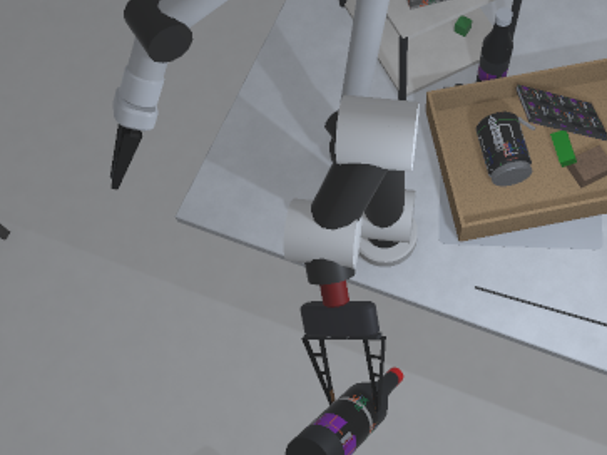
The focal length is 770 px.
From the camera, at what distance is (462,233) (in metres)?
1.439

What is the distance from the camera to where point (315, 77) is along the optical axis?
1.659 meters

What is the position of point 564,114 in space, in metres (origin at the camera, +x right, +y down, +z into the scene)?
(0.510, -0.221, 1.473)

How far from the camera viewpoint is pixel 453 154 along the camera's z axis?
1.550 metres

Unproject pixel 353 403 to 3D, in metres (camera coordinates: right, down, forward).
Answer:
(0.078, 0.271, 1.179)

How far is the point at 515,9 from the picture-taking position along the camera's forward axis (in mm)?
1497

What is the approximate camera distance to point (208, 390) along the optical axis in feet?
7.359

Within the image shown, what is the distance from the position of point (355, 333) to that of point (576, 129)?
63.1 cm

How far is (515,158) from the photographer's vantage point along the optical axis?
143.9 centimetres

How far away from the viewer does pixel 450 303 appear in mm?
1436

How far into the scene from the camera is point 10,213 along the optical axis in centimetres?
253.6

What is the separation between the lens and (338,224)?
1.111 metres

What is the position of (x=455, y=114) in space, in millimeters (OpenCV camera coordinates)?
(317, -235, 1584)
